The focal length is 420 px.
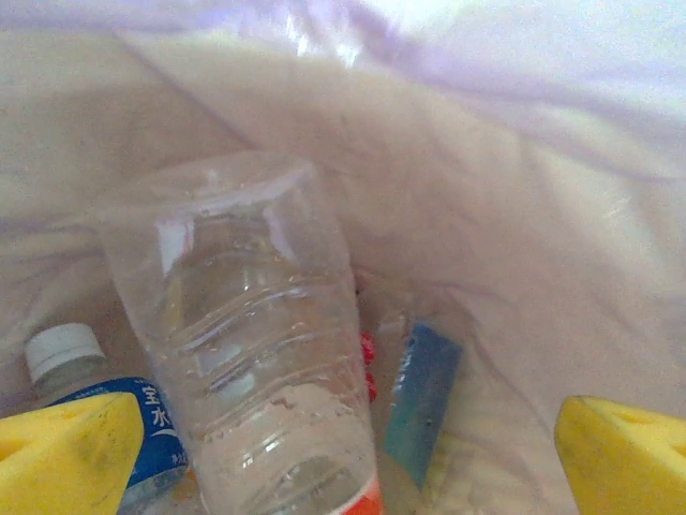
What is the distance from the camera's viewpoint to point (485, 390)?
0.698ft

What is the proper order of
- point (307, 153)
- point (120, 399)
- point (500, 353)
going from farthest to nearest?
point (500, 353)
point (307, 153)
point (120, 399)

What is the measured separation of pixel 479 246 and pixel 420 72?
0.083m

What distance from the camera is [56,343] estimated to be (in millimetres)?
208

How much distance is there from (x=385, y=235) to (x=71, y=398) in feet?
0.546

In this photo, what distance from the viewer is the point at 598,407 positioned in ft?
0.264

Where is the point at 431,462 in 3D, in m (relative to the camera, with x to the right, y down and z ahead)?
(0.051, 0.119, 0.242)

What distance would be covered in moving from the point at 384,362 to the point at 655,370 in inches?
5.25

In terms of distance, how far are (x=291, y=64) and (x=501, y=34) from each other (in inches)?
2.52

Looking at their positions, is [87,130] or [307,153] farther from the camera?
[307,153]

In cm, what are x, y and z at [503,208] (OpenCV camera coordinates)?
(6.1, -1.8, 16.0)

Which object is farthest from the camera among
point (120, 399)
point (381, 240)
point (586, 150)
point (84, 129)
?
point (381, 240)

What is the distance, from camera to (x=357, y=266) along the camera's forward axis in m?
0.255

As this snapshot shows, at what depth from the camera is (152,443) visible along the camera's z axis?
0.599ft

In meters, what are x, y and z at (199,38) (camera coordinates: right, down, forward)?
(-0.042, -0.064, 0.121)

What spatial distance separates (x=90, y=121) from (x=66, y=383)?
129mm

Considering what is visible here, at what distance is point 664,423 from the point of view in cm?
7.4

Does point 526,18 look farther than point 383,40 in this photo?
No

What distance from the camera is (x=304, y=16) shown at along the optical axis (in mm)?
121

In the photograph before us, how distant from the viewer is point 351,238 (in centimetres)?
23.9

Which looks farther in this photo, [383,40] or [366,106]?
[366,106]

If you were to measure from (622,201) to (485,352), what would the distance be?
11.4cm

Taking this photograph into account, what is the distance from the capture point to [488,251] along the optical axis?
0.596 feet
